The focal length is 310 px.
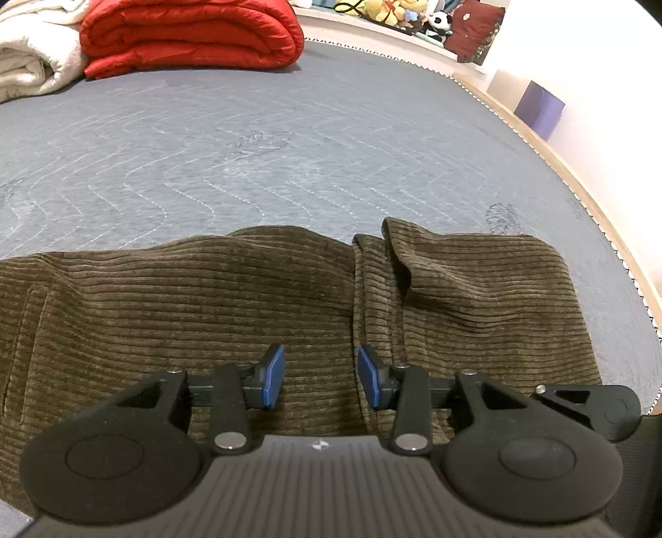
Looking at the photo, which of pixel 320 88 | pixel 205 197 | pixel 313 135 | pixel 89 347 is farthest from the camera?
pixel 320 88

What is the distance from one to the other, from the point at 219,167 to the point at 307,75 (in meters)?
0.52

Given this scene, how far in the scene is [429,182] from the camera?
42.0cm

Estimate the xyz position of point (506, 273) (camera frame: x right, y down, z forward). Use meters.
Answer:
(0.158, -0.001, 0.237)

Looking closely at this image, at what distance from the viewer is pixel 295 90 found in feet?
1.83

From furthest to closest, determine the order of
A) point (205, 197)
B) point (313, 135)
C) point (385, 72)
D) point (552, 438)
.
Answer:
point (385, 72) → point (313, 135) → point (205, 197) → point (552, 438)

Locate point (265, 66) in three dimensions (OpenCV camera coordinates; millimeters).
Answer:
(-159, -527, 628)

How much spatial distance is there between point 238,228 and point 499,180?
0.51 m

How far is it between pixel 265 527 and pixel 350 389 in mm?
164

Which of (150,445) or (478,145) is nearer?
(150,445)

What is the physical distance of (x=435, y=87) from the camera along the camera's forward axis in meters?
0.93

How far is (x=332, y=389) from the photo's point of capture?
0.631 ft

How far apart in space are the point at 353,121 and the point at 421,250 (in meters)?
0.37

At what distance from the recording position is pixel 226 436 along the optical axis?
2.36 inches

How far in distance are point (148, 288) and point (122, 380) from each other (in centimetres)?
6.6

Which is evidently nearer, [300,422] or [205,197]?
[300,422]

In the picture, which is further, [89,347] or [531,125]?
[531,125]

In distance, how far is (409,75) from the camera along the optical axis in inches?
37.19

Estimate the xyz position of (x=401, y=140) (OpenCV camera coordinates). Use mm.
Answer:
(132, -243, 501)

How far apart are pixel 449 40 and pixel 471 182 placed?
1.26 metres

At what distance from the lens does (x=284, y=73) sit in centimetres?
64.0

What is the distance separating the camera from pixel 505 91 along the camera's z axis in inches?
46.29

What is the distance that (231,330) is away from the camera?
0.627ft
